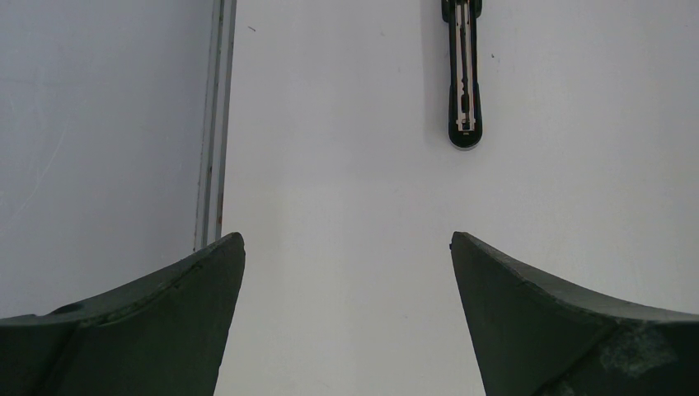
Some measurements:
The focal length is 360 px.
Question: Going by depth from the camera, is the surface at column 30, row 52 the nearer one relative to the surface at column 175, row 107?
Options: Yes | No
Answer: Yes

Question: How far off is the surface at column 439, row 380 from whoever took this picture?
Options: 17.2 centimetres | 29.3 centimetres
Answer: 29.3 centimetres

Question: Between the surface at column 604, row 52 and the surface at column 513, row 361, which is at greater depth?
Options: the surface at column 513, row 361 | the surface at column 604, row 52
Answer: the surface at column 604, row 52

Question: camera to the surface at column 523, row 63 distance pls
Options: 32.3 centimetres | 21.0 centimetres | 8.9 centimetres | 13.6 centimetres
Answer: 32.3 centimetres

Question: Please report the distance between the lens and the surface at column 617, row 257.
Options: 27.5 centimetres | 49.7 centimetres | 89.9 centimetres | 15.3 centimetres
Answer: 27.5 centimetres

